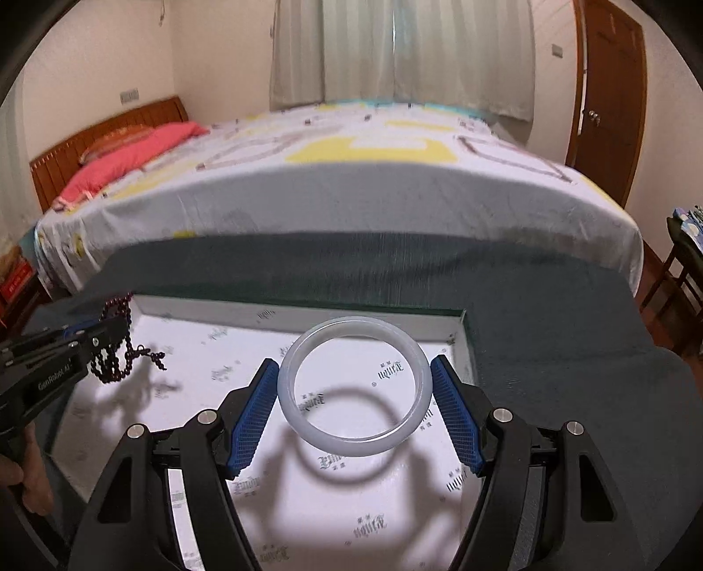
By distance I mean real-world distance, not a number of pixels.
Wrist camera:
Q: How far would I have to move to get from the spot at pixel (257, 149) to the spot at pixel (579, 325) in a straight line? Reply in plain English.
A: They're about 633 mm apart.
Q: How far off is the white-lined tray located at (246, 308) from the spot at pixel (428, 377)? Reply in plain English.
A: I'd say 154 mm.
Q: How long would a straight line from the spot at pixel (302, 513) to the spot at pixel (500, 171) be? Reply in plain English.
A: Around 417 mm.
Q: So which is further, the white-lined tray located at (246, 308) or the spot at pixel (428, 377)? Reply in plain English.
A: Probably the white-lined tray located at (246, 308).
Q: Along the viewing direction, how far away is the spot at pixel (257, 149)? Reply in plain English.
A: It's 496 mm away.
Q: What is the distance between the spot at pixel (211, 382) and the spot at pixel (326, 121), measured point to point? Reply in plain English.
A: That's roughly 849 mm.
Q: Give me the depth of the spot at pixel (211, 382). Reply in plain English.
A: 178 mm from the camera.
